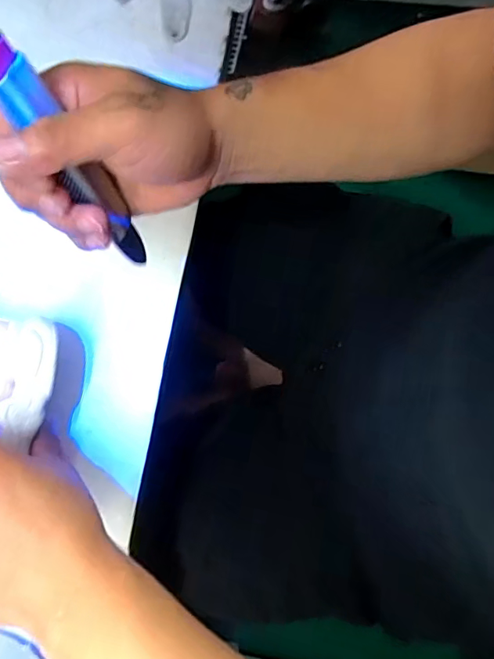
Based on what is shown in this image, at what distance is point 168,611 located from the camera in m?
0.275

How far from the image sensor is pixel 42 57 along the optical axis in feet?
1.509

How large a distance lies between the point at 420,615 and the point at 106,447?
297 mm

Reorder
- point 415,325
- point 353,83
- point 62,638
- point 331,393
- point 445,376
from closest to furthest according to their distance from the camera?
point 62,638
point 353,83
point 445,376
point 415,325
point 331,393

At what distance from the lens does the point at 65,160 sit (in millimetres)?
210

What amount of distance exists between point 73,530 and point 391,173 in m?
0.311

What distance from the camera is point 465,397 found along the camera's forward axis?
0.353 metres

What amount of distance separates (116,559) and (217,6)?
496 mm

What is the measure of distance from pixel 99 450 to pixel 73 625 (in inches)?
6.32

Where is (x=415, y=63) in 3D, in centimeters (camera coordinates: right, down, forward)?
(10.4, -16.8, 31.1)

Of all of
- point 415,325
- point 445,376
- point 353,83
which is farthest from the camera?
point 415,325

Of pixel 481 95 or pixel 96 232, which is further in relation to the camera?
pixel 481 95

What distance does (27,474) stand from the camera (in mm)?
280

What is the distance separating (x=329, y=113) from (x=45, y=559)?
1.008 feet

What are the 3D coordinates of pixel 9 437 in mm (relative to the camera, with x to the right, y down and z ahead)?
(-164, 74, 324)

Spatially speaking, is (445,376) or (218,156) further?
(445,376)

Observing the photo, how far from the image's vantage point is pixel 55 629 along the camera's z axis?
0.830 ft

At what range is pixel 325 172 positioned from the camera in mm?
338

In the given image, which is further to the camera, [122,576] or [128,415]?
[128,415]

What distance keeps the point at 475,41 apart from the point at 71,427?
0.404m

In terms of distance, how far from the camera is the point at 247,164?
296 mm

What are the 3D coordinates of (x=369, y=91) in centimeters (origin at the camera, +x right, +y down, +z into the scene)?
(7.4, -14.9, 30.7)

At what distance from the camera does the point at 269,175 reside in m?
0.318
